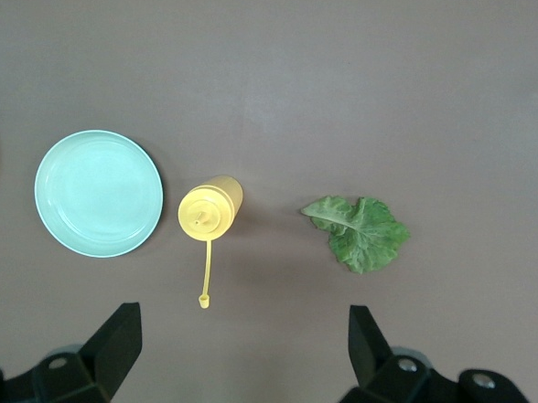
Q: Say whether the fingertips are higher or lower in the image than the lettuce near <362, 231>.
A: lower
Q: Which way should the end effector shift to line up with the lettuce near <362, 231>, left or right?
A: right
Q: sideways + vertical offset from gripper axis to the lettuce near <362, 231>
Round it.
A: right by 16 cm, down by 6 cm
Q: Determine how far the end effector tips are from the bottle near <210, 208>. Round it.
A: 25 cm
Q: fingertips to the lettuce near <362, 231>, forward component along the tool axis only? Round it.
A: 38 cm
